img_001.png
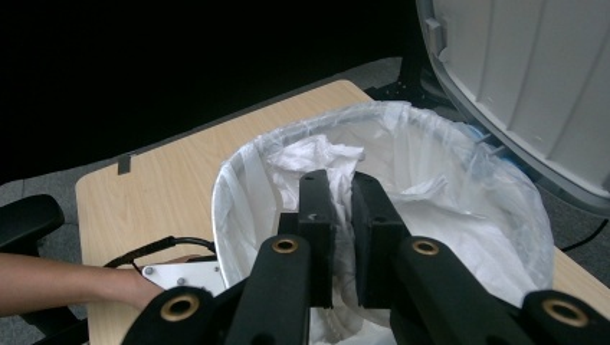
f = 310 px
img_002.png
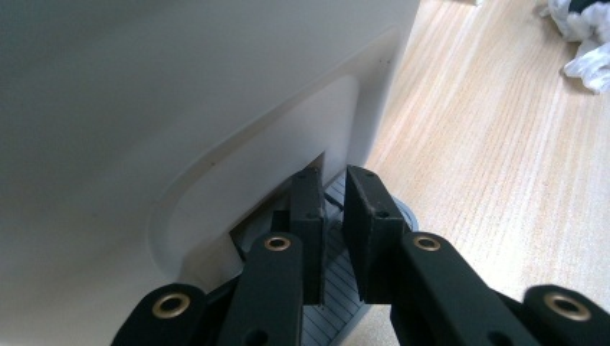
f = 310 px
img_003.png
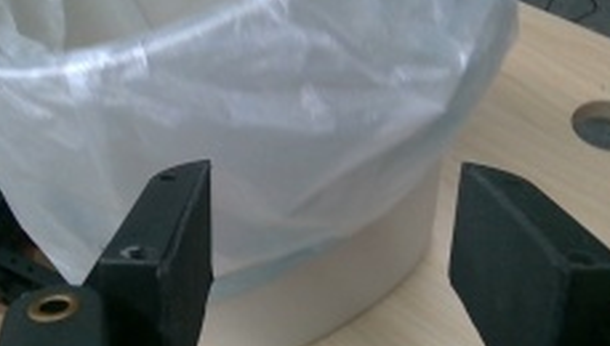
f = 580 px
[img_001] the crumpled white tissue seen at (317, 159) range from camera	11.3 centimeters
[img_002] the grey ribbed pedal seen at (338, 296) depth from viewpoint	9.0 centimeters
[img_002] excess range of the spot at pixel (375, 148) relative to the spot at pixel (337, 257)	5.0 centimeters
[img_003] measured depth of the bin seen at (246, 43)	15.2 centimeters
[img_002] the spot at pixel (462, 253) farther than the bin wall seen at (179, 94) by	7.2 centimeters
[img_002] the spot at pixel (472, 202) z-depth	13.1 centimeters
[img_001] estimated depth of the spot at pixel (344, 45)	157.5 centimeters
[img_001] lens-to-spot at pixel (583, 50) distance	14.1 centimeters
